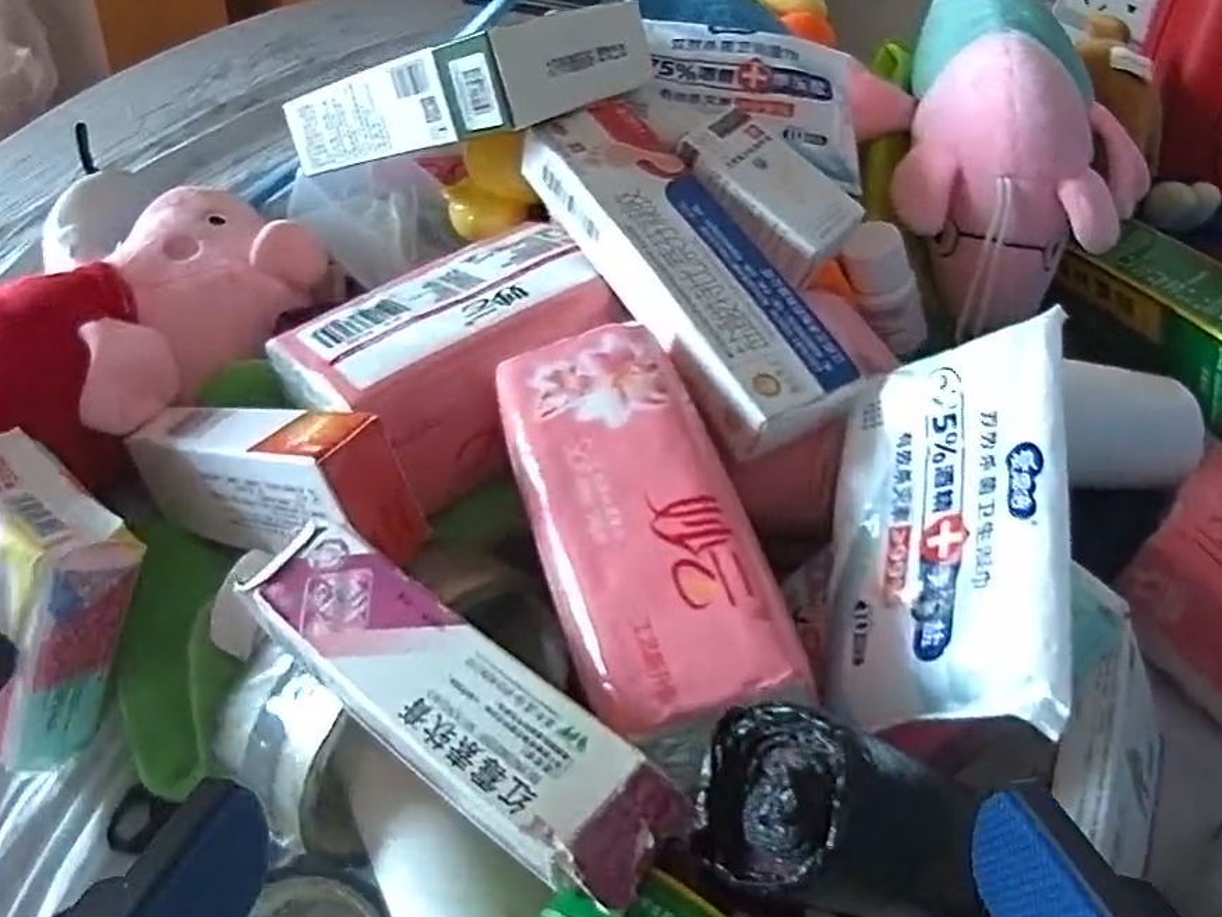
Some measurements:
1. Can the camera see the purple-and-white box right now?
Yes.
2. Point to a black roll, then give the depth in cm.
[805, 810], 14 cm
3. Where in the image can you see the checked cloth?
There isn't a checked cloth in this view.
